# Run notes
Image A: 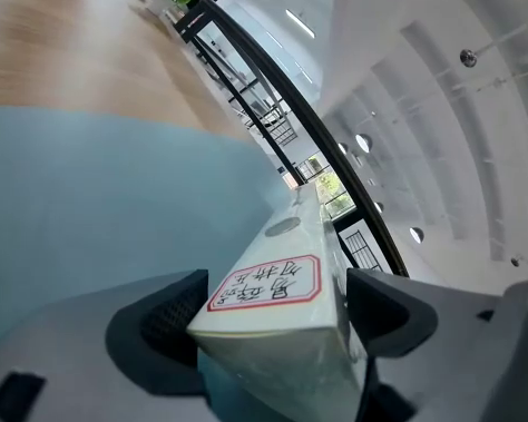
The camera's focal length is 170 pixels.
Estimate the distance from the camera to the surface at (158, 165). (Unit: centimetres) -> 16.3 cm
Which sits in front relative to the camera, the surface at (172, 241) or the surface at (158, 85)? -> the surface at (172, 241)
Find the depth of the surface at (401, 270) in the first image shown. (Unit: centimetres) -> 74.1 cm
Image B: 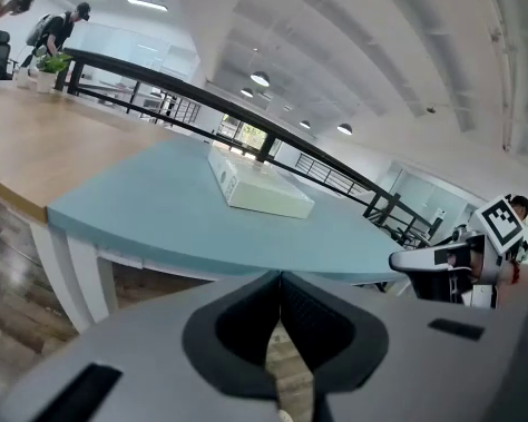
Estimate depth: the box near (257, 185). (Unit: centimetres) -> 37.8 cm
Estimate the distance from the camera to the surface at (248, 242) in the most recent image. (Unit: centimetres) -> 28.1 cm
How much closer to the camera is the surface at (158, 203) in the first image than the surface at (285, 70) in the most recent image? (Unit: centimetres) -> 417.7 cm
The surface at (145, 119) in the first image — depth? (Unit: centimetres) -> 17.3 cm
